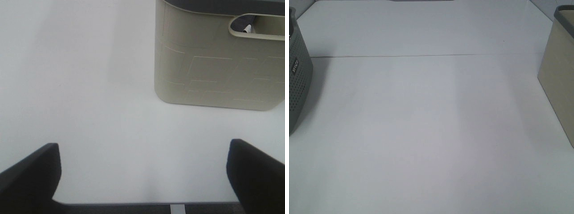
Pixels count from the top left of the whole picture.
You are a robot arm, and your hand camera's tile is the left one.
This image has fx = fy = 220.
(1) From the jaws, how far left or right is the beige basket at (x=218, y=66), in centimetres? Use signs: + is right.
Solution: 9.8
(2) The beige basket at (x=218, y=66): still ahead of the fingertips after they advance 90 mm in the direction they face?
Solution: yes
